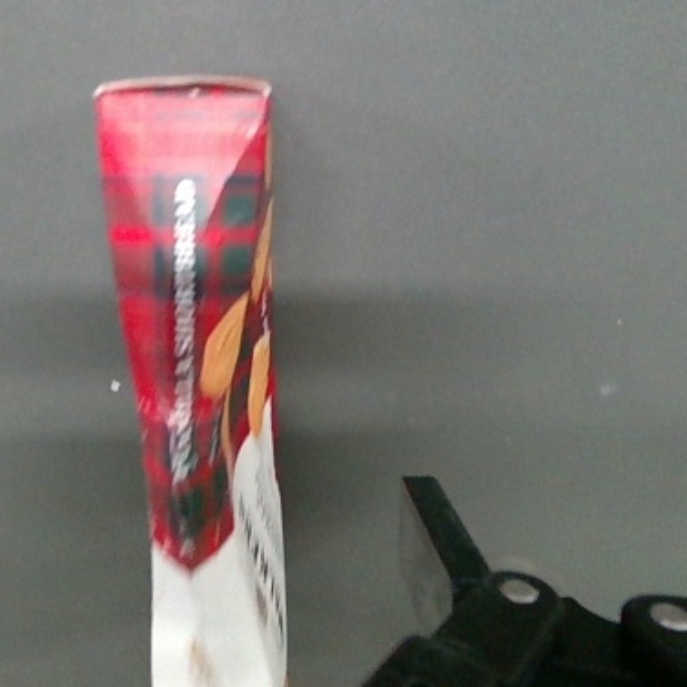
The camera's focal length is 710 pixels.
Lining up the fingers on the red cookie box near (197,359) means moving them 2 millimetres right and 24 millimetres up.
Counting only the direction the gripper points, the red cookie box near (197,359) is ahead of the jaw tips by 18 millimetres.
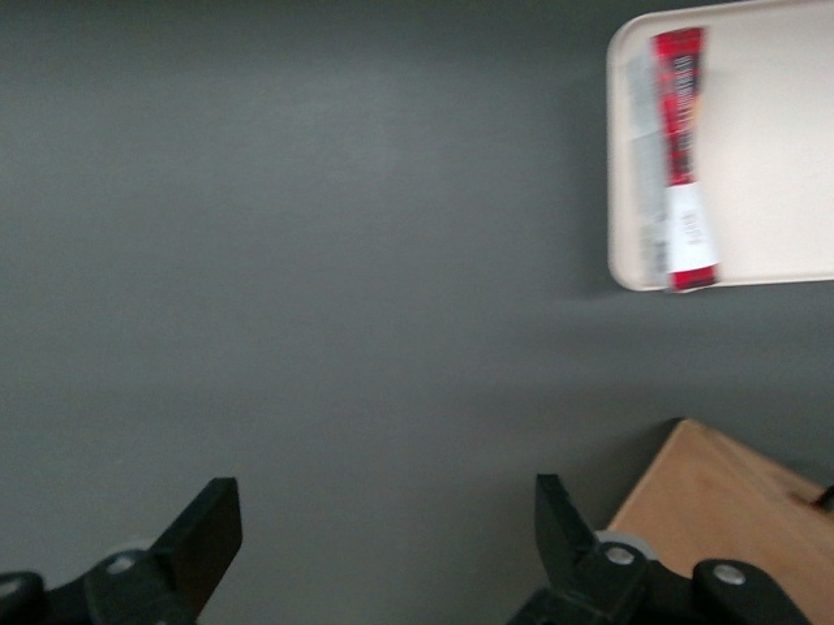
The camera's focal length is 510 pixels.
Lining up the fingers on the box near (684,156) means moving them 228 millimetres right and 142 millimetres up.
Counting only the direction the gripper points, the box near (684,156) is ahead of the jaw tips by 271 millimetres.
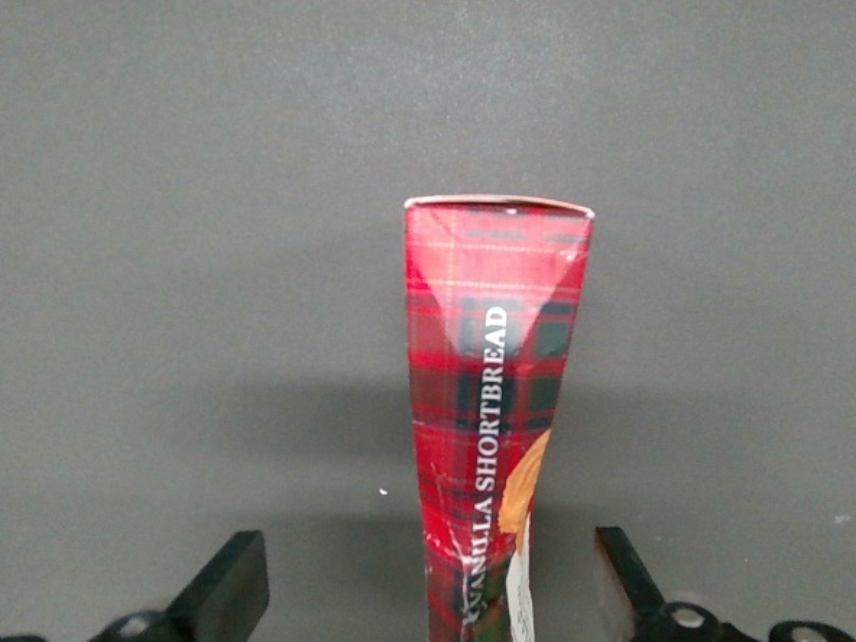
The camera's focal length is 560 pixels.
Lining up the fingers on the red cookie box near (495,435) means moving them 19 millimetres right and 38 millimetres up.
